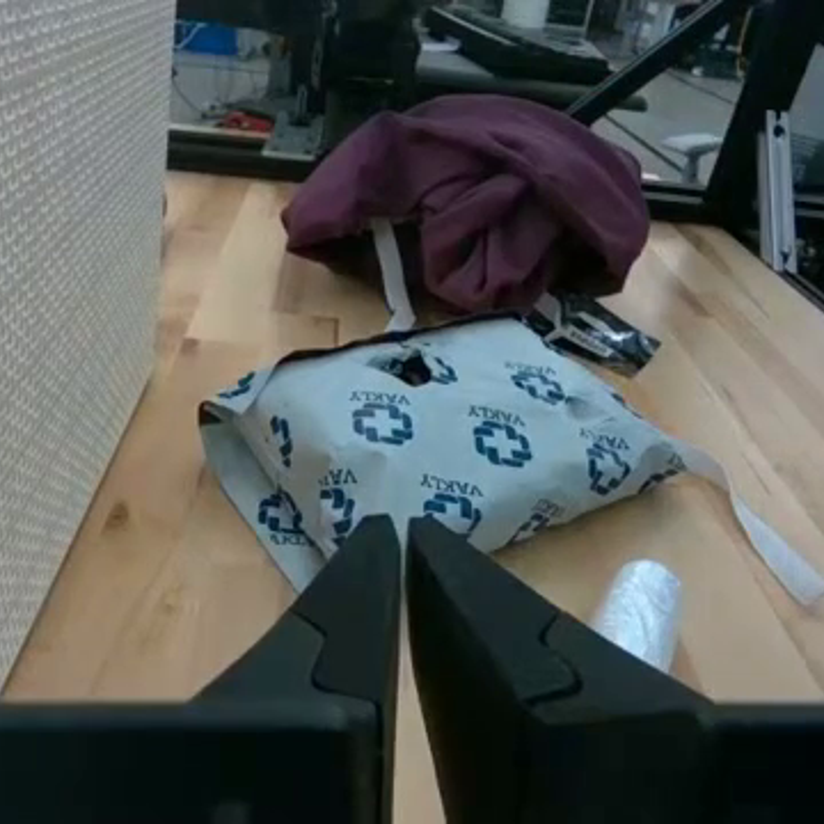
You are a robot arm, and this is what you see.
Seen by the camera, which item is not farther left, the short white cylinder at (639, 616) or the grey-green packet at (442, 447)? Answer: the short white cylinder
If the gripper is at the image centre, which way, left or right, must it move in the image to get away from the short white cylinder at (639, 616)? Answer: left
